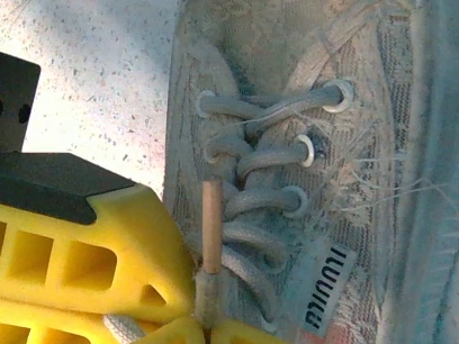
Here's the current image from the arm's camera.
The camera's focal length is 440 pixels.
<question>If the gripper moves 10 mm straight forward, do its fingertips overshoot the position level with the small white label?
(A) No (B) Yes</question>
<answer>A</answer>
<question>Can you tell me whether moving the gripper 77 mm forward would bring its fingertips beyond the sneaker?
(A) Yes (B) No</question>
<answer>A</answer>
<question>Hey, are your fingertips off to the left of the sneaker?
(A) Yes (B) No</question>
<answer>A</answer>
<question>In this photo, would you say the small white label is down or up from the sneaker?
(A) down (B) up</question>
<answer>A</answer>
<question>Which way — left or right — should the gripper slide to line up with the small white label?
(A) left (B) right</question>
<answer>B</answer>
